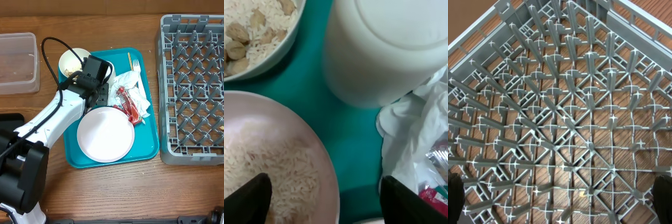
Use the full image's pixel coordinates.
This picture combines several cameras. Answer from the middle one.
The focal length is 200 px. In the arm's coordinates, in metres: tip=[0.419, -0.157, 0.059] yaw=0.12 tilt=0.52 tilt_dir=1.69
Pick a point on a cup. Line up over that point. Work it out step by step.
Cup: at (400, 43)
Where the gripper would land: (325, 161)
Offset right in the picture: about 0.027 m
Offset up in the picture: about 0.059 m
Picture right, in the arm's axes = (cos(yaw), sin(yaw)) = (cos(0.12), sin(0.12)) = (0.993, 0.120)
Picture up, in the arm's axes = (-sin(yaw), cos(yaw)) = (-0.120, 0.993)
Move = offset right * picture right + offset up * picture up = 0.027 * (0.993, 0.120) + 0.059 * (-0.120, 0.993) = (0.020, 0.062) m
Goal = tip + move = (0.419, -0.157) + (0.020, 0.062) = (0.439, -0.095) m
Length of the move = sqrt(0.020^2 + 0.062^2) = 0.065 m
Lined up already (within 0.02 m)? 0.065 >= 0.02, so no
